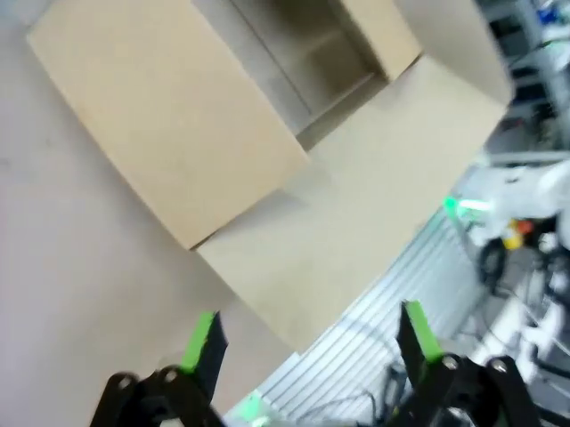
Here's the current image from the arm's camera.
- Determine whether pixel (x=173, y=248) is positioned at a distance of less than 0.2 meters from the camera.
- No.
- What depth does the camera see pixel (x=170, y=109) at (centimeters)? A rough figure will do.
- 22 centimeters.
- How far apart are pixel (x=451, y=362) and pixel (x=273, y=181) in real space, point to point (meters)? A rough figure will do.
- 0.18 meters.
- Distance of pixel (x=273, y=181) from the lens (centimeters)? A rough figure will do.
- 24 centimeters.
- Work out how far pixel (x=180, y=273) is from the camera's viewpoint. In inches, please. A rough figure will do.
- 14 inches.
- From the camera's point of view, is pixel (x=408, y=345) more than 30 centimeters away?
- No.
